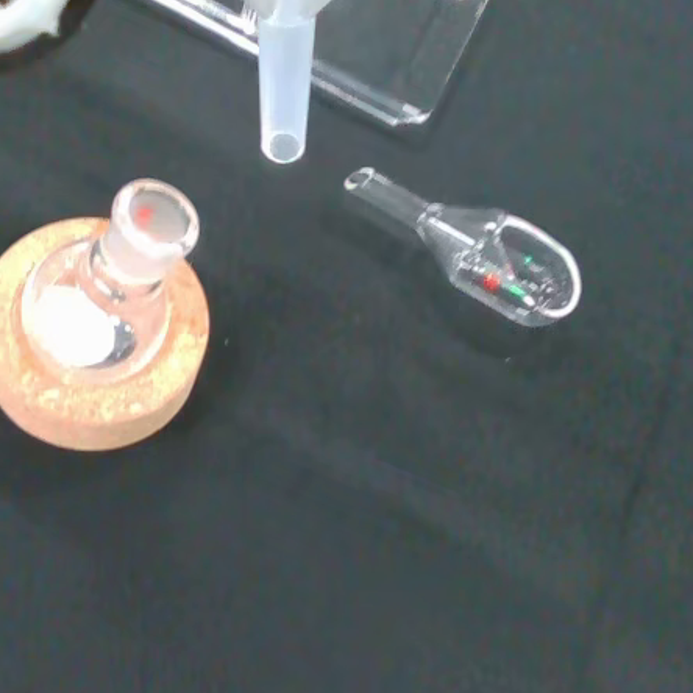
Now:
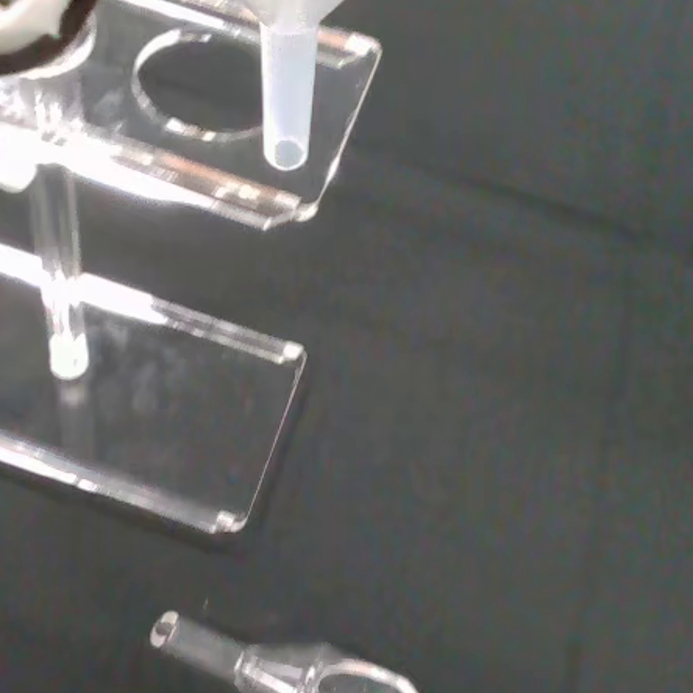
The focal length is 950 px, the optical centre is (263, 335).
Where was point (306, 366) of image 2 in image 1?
[490, 0]
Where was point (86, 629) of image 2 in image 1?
[288, 173]
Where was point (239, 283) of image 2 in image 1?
out of view
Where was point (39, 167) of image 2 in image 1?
out of view
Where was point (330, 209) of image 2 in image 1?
out of view
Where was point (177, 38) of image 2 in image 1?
out of view
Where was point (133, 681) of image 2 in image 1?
[328, 218]
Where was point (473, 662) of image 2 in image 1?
[618, 259]
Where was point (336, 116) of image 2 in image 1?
out of view
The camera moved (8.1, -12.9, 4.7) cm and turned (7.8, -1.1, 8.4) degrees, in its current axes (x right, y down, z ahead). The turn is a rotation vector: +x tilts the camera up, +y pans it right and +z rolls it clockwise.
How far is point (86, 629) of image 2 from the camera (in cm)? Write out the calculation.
In image 1: (288, 173)
Lens distortion: small
Without the rotation = (288, 173) rotated by (-7.8, 1.1, -8.4) degrees = (292, 300)
Parallax in y = 300 - 629 = -329 px
Pixels from centre = 300 - 335 = -35 px
Depth = (focal length · move down - pixels from centre · move ahead) / parallax = (950 · (-12.9) - (-35) · 4.7) / (-329) = (-12255 - (-164.5)) / (-329) = -12090.5 / (-329) = 36.7 cm
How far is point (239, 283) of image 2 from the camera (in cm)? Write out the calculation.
In image 1: out of view, so can't triangulate
Depth ≈ 47.7 cm
